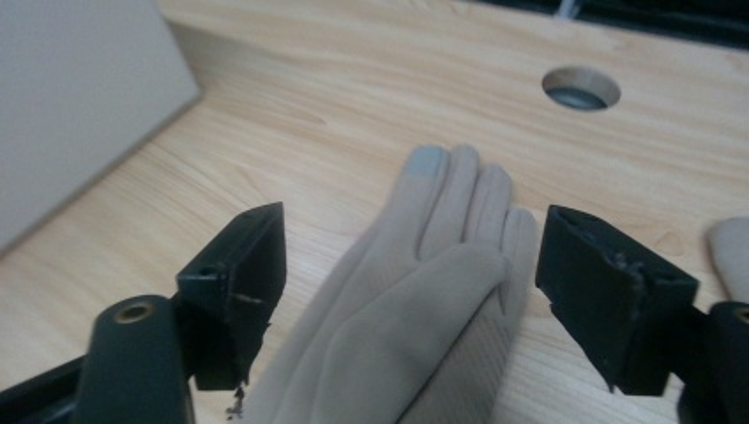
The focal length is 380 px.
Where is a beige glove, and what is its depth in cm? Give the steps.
Location: (391, 357)
Endpoints: (334, 268), (499, 380)
Apparent span = sqrt((499 - 334)**2 + (380 - 268)**2) = 199 px
True span ~ 8.7 cm
Depth = focal length * true span / apparent span = 380 * 8.7 / 199 = 16.6 cm
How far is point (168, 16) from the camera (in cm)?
34.6
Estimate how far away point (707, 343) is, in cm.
6.0
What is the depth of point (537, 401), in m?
0.148
